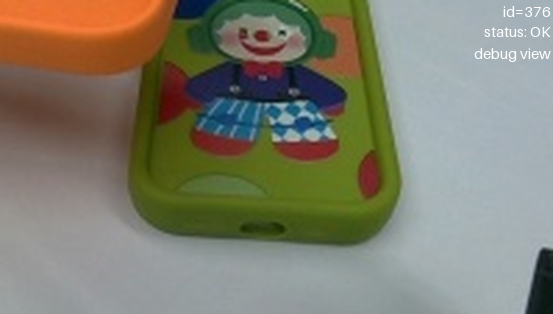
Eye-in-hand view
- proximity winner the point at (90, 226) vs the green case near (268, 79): The point at (90, 226).
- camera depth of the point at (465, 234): 0.179 m.
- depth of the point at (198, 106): 0.183 m.
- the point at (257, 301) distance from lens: 0.156 m.
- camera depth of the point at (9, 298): 0.146 m.
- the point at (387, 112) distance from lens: 0.188 m.
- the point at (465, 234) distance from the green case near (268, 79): 0.073 m.
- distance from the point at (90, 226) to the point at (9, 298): 0.030 m.
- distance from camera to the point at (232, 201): 0.160 m.
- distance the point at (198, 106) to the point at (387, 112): 0.055 m.
